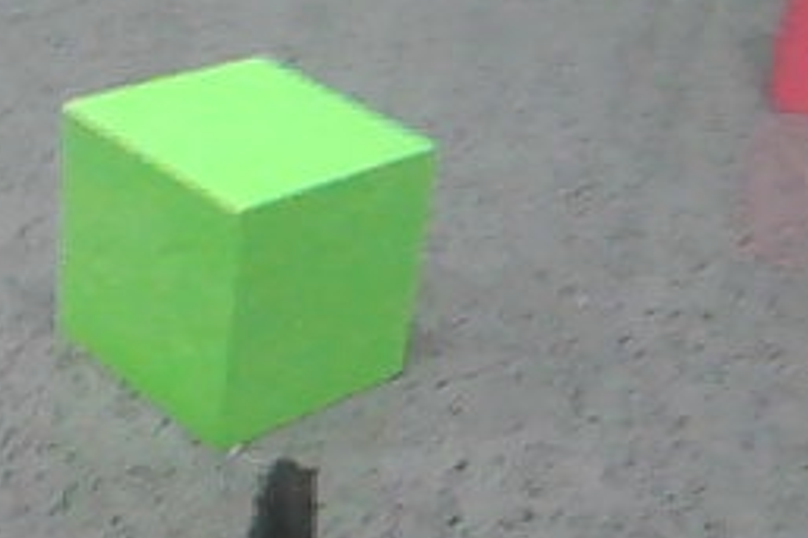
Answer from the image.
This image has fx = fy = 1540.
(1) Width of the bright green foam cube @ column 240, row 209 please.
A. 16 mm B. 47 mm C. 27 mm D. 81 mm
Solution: D.
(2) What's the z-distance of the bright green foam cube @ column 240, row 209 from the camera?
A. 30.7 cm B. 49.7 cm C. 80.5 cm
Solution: A.
